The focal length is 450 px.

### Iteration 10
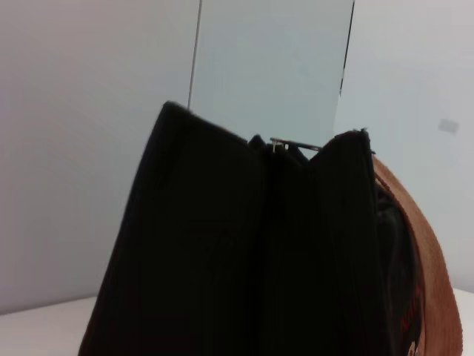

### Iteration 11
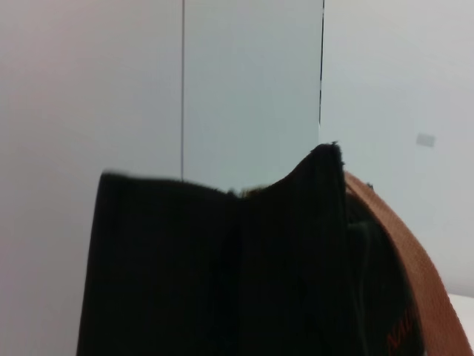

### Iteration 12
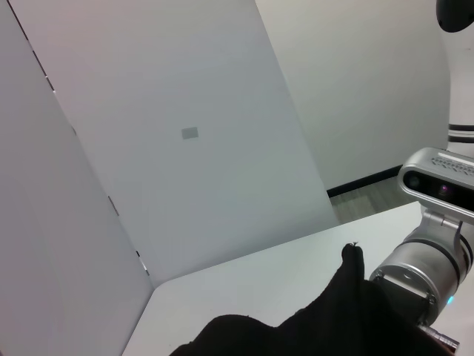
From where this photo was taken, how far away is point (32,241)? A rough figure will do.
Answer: 65 centimeters.
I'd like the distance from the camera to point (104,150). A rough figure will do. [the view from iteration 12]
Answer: 88 centimeters.
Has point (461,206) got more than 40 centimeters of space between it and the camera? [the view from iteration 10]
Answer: Yes.
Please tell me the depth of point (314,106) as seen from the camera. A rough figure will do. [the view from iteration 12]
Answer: 204 centimeters.
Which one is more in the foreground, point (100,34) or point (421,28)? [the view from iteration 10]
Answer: Point (100,34).
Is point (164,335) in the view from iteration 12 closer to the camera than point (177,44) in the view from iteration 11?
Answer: No.
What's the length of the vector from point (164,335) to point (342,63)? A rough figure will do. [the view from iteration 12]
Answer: 154 centimeters.
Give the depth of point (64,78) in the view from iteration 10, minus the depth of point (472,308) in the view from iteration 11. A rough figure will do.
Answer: -25 centimeters.
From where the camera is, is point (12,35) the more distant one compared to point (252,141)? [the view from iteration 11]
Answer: No.
